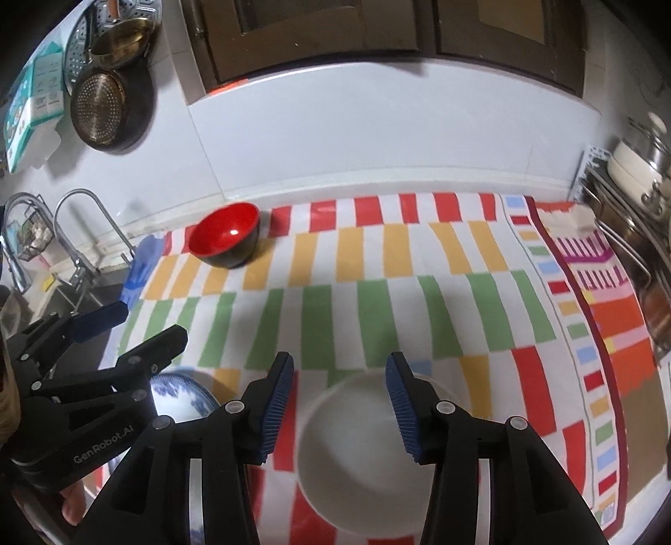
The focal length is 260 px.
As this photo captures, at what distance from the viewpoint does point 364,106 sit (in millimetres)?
292

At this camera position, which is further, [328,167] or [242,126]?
[328,167]

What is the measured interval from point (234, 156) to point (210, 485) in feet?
1.393

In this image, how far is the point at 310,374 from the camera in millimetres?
244

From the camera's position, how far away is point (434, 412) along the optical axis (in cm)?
7.3

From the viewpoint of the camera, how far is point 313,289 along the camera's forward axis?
0.309 m

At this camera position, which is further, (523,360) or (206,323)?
(206,323)

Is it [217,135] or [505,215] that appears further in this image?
[505,215]

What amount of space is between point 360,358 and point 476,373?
0.389 feet

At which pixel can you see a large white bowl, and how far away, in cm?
(369,453), 18.2 cm

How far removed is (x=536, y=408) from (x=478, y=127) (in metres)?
0.384

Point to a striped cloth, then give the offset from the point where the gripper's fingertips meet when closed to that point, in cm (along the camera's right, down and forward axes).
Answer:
(378, 268), offset (4.6, -6.0, 18.6)

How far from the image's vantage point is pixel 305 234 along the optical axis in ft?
1.235

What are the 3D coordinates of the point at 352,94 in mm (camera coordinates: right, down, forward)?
(18, -263, 278)

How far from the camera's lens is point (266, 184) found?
1.297ft

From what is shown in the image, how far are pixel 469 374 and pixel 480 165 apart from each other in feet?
1.094

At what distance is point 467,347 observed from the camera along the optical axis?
0.778ft

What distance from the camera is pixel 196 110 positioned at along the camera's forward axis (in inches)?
10.92

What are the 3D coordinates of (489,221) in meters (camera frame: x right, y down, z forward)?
(0.235, -0.104, 0.347)
